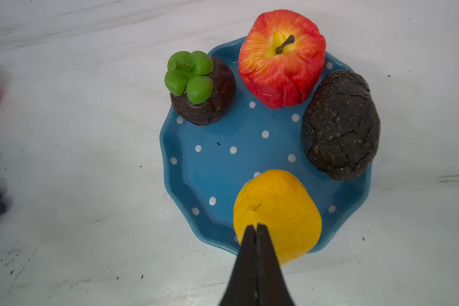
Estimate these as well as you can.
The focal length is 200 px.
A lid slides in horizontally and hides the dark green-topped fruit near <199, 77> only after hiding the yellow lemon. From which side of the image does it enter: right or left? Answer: right
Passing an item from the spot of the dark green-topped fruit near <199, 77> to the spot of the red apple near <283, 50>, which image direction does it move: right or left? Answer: right
